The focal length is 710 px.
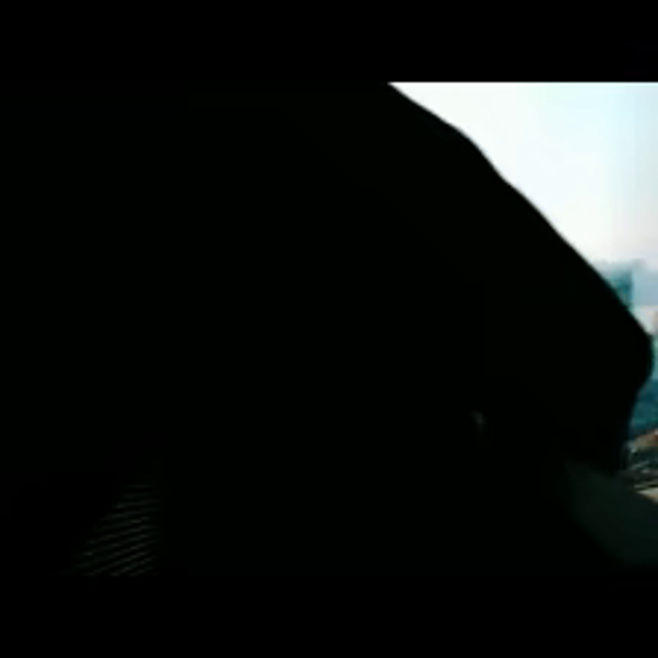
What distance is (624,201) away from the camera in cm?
26.8

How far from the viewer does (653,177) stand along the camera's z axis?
0.265 m

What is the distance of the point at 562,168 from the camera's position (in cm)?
26.8

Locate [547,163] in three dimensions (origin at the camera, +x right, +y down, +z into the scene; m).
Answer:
(0.091, -0.067, 0.267)

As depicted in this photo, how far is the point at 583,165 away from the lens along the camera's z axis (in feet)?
0.876

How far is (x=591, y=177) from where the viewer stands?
0.267m

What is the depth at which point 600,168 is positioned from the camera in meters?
0.267

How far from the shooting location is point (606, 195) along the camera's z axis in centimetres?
26.8

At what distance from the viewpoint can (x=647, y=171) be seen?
10.44 inches

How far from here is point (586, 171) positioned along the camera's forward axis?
10.52 inches
